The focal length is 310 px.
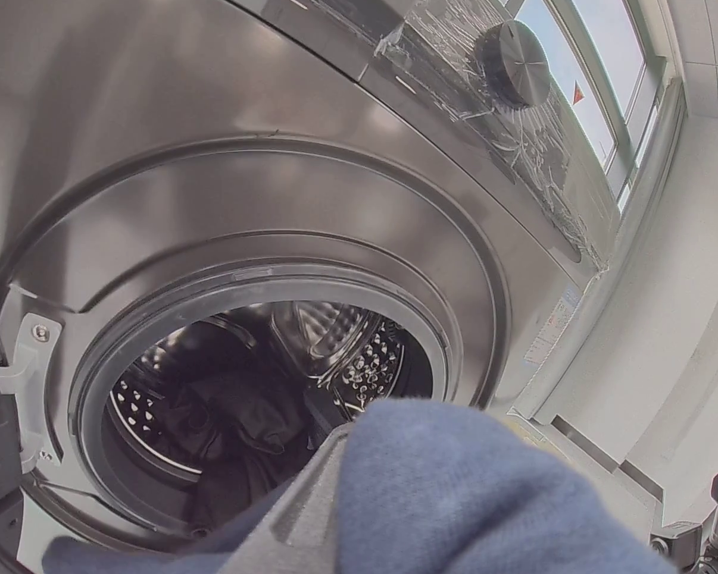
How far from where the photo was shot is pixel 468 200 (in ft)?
0.63

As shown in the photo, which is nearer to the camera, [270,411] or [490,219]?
[490,219]

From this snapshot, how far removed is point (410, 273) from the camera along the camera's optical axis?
210 millimetres

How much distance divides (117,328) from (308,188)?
0.13m

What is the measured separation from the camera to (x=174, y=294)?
146 mm

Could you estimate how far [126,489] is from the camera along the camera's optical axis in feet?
0.63

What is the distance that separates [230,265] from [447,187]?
0.14 metres

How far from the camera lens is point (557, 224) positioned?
24.0 cm

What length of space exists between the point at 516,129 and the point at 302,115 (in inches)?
5.53

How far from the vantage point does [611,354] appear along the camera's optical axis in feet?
5.65

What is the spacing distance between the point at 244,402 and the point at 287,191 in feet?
1.04

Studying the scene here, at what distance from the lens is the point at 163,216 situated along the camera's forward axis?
0.13 metres

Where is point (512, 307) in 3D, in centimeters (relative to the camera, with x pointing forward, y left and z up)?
(27.0, -14.4, -2.1)

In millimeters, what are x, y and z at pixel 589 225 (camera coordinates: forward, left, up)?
(262, -235, 61)

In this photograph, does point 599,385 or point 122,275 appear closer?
point 122,275

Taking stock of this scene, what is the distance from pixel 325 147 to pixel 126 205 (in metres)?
0.10

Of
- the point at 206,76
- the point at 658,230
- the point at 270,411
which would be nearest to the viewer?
the point at 206,76

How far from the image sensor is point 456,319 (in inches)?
9.93

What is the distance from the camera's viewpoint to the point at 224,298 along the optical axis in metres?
0.16

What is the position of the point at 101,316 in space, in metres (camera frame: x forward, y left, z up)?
(0.136, 0.137, -0.017)

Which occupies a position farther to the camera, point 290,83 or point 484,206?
point 484,206

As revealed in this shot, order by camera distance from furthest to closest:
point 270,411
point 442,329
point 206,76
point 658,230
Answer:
point 658,230 > point 270,411 > point 442,329 > point 206,76

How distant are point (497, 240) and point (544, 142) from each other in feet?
0.28
